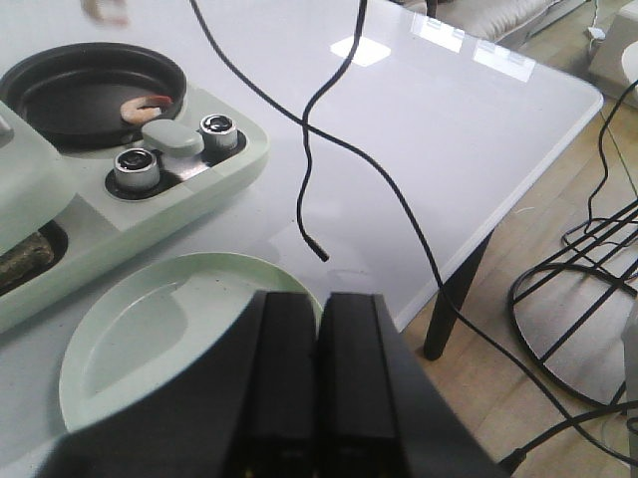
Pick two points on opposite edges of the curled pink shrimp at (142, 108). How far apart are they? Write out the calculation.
True size ≈ 5.2 cm
Edge pixels: (122, 119), (167, 96)
Apparent size = sqrt((167 - 122)^2 + (119 - 96)^2) = 51 px
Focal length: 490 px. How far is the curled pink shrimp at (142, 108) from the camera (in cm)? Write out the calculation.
Depth = focal length * true size / apparent size = 490 * 5.2 / 51 = 50.0 cm
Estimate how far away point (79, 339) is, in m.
0.345
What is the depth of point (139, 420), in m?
0.066
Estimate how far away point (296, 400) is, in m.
0.076
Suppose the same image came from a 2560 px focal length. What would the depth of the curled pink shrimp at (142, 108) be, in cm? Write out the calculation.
Depth = focal length * true size / apparent size = 2560 * 5.2 / 51 = 261.0 cm
